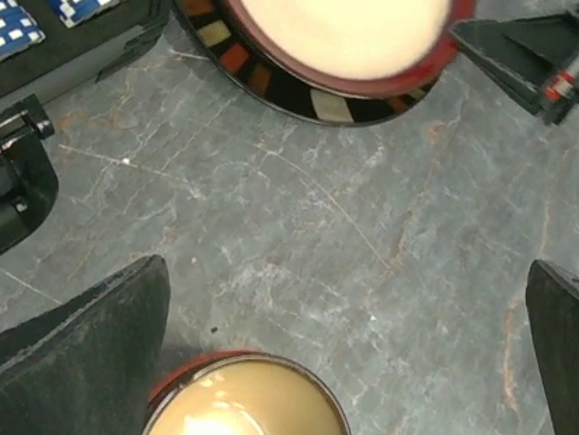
<question>In this picture, how far from the camera is the spot at <264, 261>? A rough figure will do.</question>
<answer>roughly 388mm</answer>
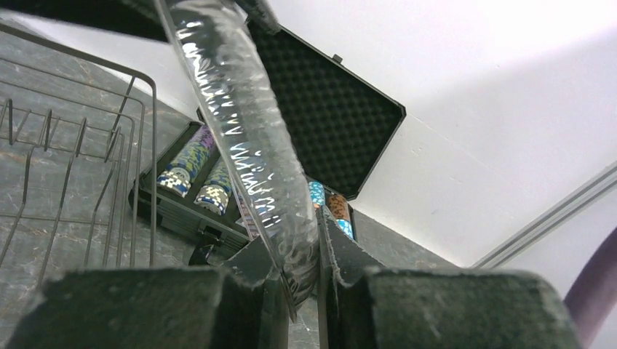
<question>In this picture, how far from the camera is the spot at <568, 167>? A rough figure will do.</question>
<answer>roughly 667mm</answer>
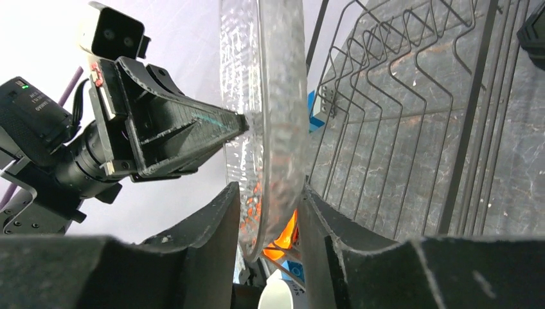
<question>In this picture, how far from the camera is the spot at <340, 167>? A rough figure will do.</question>
<answer>roughly 434mm</answer>
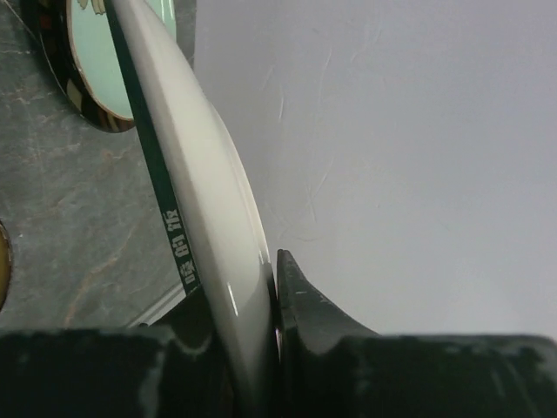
<question>In this picture, how far from the camera is the spot at <37, 314>? A rough figure will do.</question>
<answer>roughly 397mm</answer>
